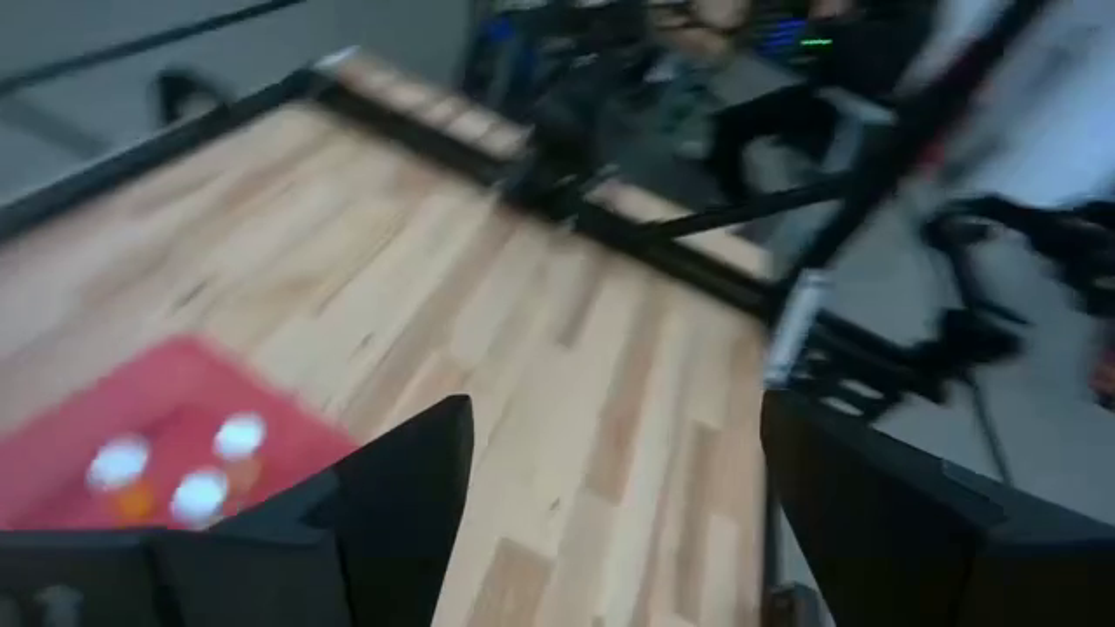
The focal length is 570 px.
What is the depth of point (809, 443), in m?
0.087
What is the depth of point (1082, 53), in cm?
257.2
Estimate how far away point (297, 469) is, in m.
0.421
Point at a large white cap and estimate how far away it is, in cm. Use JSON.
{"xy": [202, 488], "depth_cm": 38.1}
